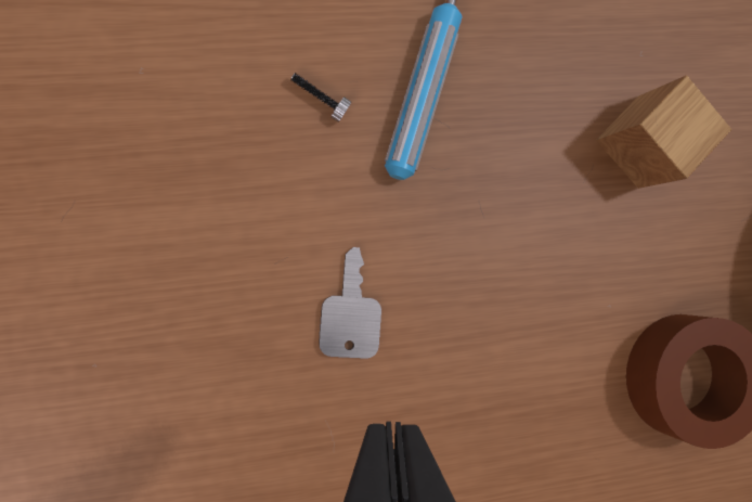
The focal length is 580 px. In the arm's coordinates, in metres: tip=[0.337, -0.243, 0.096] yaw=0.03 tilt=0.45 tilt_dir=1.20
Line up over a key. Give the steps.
Key: pixel (350, 316)
Going straight down, the gripper lands at: (329, 364)
Gap right in the picture ≈ 0.009 m
Gap up in the picture ≈ 0.020 m
Picture right, in the arm's axes = (cos(yaw), sin(yaw)) = (cos(0.03), sin(0.03)) = (1.000, 0.030)
Picture up, in the arm's axes = (-sin(yaw), cos(yaw)) = (-0.030, 1.000)
Move = gap right × picture right + gap up × picture up = 0.009 × (1.000, 0.030) + 0.020 × (-0.030, 1.000) = (0.008, 0.020) m
Goal = tip + move = (0.337, -0.243) + (0.008, 0.020) = (0.345, -0.223) m
Distance to move = √(0.008² + 0.020²) = 0.022 m
Lined up to begin with (within 0.02 m)? 0.022 ≥ 0.02, so no
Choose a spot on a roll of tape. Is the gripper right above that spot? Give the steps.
Roll of tape: pixel (727, 388)
Going straight down, the gripper lands at: (329, 364)
Gap right in the picture ≈ 0.176 m
Gap up in the picture ≈ -0.010 m
Picture right, in the arm's axes = (cos(yaw), sin(yaw)) = (cos(0.03), sin(0.03)) = (1.000, 0.030)
Picture up, in the arm's axes = (-sin(yaw), cos(yaw)) = (-0.030, 1.000)
Move = gap right × picture right + gap up × picture up = 0.176 × (1.000, 0.030) + (-0.010) × (-0.030, 1.000) = (0.176, -0.005) m
Goal = tip + move = (0.337, -0.243) + (0.176, -0.005) = (0.513, -0.248) m
Distance to move = √(0.176² + (-0.005)²) = 0.176 m
Lined up (within 0.02 m)? 0.176 ≥ 0.02, so no
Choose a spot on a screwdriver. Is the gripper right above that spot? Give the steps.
Screwdriver: pixel (423, 91)
Going straight down, the gripper lands at: (329, 364)
Gap right in the picture ≈ 0.033 m
Gap up in the picture ≈ 0.109 m
Picture right, in the arm's axes = (cos(yaw), sin(yaw)) = (cos(0.03), sin(0.03)) = (1.000, 0.030)
Picture up, in the arm's axes = (-sin(yaw), cos(yaw)) = (-0.030, 1.000)
Move = gap right × picture right + gap up × picture up = 0.033 × (1.000, 0.030) + 0.109 × (-0.030, 1.000) = (0.030, 0.110) m
Goal = tip + move = (0.337, -0.243) + (0.030, 0.110) = (0.367, -0.133) m
Distance to move = √(0.030² + 0.110²) = 0.114 m
Lined up (within 0.02 m)? 0.114 ≥ 0.02, so no
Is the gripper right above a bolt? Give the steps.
Bolt: pixel (323, 97)
Going straight down, the gripper lands at: (329, 364)
Gap right in the picture ≈ -0.006 m
Gap up in the picture ≈ 0.106 m
Picture right, in the arm's axes = (cos(yaw), sin(yaw)) = (cos(0.03), sin(0.03)) = (1.000, 0.030)
Picture up, in the arm's axes = (-sin(yaw), cos(yaw)) = (-0.030, 1.000)
Move = gap right × picture right + gap up × picture up = -0.006 × (1.000, 0.030) + 0.106 × (-0.030, 1.000) = (-0.009, 0.106) m
Goal = tip + move = (0.337, -0.243) + (-0.009, 0.106) = (0.328, -0.137) m
Distance to move = √((-0.009)² + 0.106²) = 0.106 m
Lined up (within 0.02 m)? 0.106 ≥ 0.02, so no
